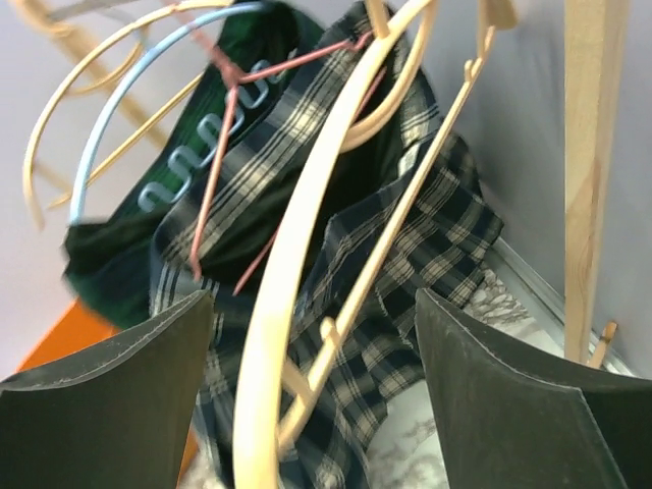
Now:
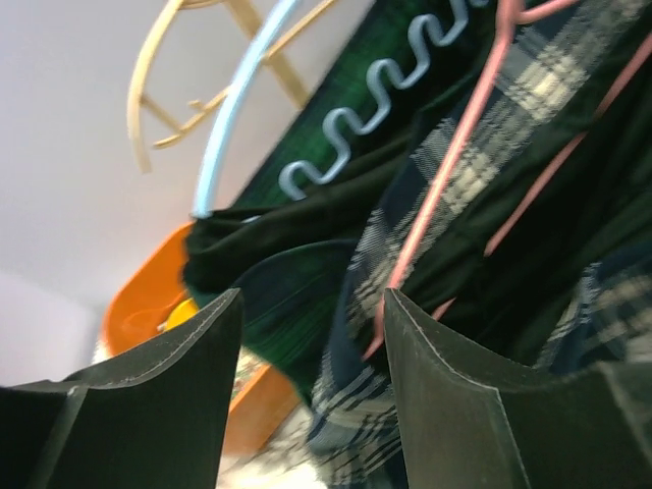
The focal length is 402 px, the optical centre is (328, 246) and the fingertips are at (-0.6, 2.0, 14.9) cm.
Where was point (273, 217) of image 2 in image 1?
[130, 220]
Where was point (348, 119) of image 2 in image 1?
[187, 156]
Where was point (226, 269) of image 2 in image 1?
[97, 258]
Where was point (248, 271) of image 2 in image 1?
[114, 258]
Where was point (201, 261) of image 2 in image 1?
[78, 254]
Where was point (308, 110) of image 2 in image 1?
[162, 155]
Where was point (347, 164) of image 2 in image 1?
[189, 185]
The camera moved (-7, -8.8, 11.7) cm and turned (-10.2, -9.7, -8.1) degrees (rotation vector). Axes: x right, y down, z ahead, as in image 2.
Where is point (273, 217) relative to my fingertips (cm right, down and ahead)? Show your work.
Match in image 1: (130, 220)
Lens distortion: small
With the camera's turn undone = (130, 220) rotated by (10.2, 9.7, 8.1) degrees = (214, 128)
Parallax in y = 128 - 217 = -89 px
Pixels from centre = 128 - 246 = -118 px
Depth = (focal length · move down - pixels from centre · move ahead) / parallax = (402 · (-8.8) - (-118) · 11.7) / (-89) = (-3537.6 - (-1380.6)) / (-89) = -2157 / (-89) = 24.2 cm
Right of the camera = (x - centre x) · depth / focal length = (273 - 328) · 24.2 / 402 = -3.3 cm
Down from the camera = (y - centre y) · depth / focal length = (217 - 246) · 24.2 / 402 = -1.7 cm
From the fingertips = (right, down, depth) - fingertips = (-3.3, -1.7, 24.2) - (-0.6, 2.0, 14.9) = (-2.7, -3.7, 9.3) cm
Between the fingers? no
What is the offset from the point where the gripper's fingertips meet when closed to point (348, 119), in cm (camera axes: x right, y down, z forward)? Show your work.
Match in image 1: (187, 156)
Lens distortion: small
With the camera's turn undone = (187, 156) rotated by (10.2, 9.7, 8.1) degrees = (273, 68)
Parallax in x = 273 - 348 = -75 px
Pixels from centre = 273 - 328 = -55 px
Depth = (focal length · move right - pixels from centre · move ahead) / parallax = (402 · (-7) - (-55) · 11.7) / (-75) = (-2814 - (-643.5)) / (-75) = -2170.5 / (-75) = 28.9 cm
Right of the camera = (x - centre x) · depth / focal length = (348 - 328) · 28.9 / 402 = 1.4 cm
Down from the camera = (y - centre y) · depth / focal length = (119 - 246) · 28.9 / 402 = -9.1 cm
From the fingertips = (right, down, depth) - fingertips = (1.4, -9.1, 28.9) - (-0.6, 2.0, 14.9) = (2.0, -11.1, 14.0) cm
Between the fingers? no
